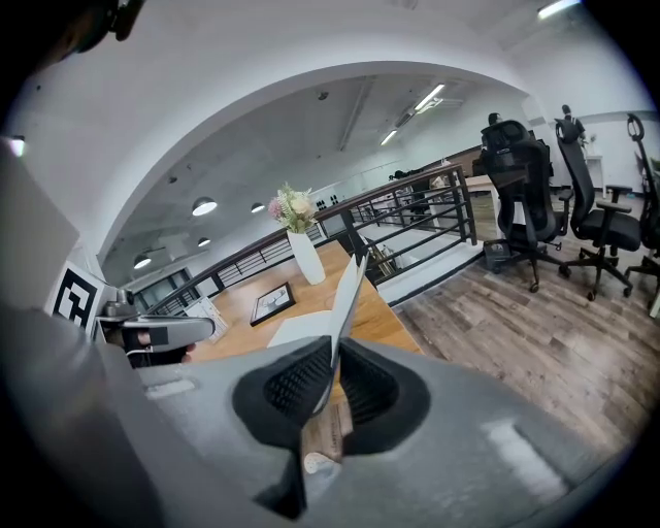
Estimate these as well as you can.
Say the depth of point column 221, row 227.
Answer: Approximately 210.2 inches
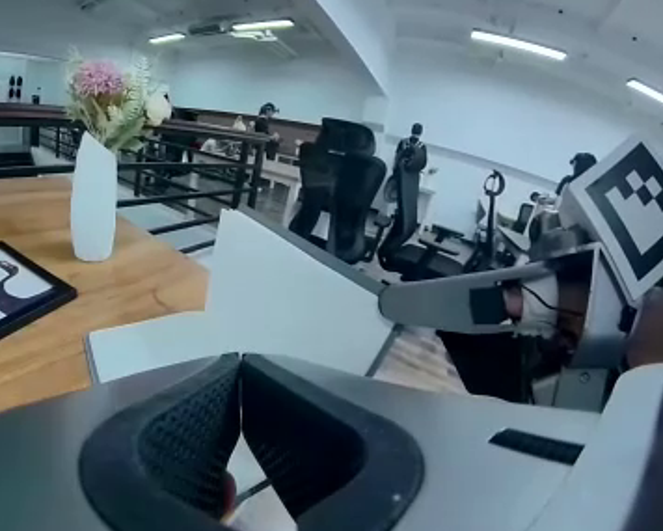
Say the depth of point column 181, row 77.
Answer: Approximately 194.2 inches
